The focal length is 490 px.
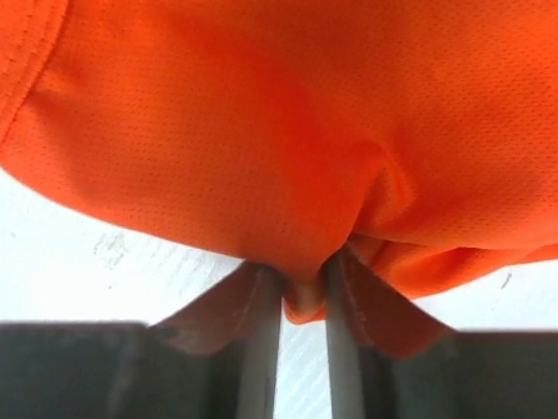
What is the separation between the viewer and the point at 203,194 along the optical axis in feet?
0.390

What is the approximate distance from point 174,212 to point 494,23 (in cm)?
8.6

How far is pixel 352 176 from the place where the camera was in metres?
0.121

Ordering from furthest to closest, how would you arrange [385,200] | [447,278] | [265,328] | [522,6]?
[447,278]
[385,200]
[522,6]
[265,328]

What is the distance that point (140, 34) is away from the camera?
4.37 inches

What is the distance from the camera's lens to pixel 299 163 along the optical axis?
118 millimetres

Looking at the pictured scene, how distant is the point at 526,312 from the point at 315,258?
93mm

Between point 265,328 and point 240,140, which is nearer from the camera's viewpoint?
point 265,328

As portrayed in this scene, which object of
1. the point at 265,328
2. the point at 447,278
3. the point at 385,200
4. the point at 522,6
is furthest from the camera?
the point at 447,278

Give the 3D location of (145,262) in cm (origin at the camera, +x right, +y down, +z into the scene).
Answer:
(-4.2, 1.7, 16.0)

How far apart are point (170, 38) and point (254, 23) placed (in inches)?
0.77

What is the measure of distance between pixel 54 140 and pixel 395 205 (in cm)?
8.5

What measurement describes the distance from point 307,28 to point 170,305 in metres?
0.102

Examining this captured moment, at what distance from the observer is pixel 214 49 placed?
0.113 meters

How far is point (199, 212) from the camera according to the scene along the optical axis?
0.121 meters

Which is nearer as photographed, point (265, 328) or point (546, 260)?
point (265, 328)

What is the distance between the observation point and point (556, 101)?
0.108 m

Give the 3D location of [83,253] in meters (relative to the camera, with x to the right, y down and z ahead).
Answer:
(-0.062, 0.014, 0.158)

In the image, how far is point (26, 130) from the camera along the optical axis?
0.384 feet

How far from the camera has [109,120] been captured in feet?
0.379

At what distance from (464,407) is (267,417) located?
0.065 m

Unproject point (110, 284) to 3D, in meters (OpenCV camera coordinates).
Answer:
(-0.055, 0.024, 0.163)

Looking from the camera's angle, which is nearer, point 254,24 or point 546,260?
point 254,24
